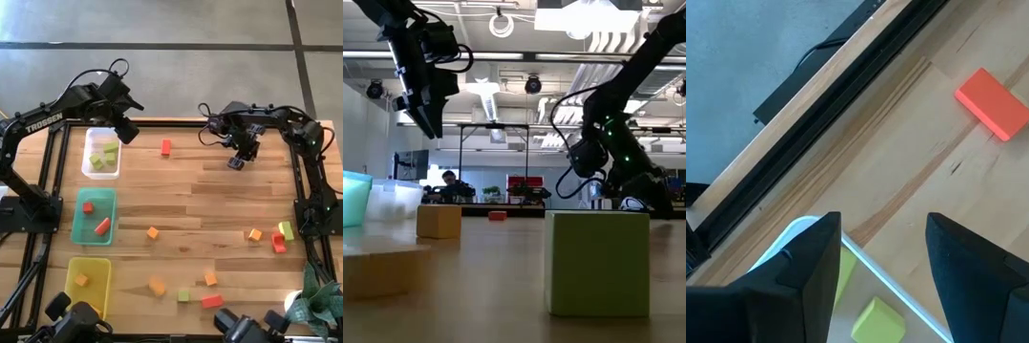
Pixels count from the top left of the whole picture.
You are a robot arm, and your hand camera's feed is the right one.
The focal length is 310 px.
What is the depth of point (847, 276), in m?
0.261
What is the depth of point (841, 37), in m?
0.665
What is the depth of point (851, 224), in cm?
27.3
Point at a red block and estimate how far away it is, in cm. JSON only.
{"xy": [994, 103], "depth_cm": 25.9}
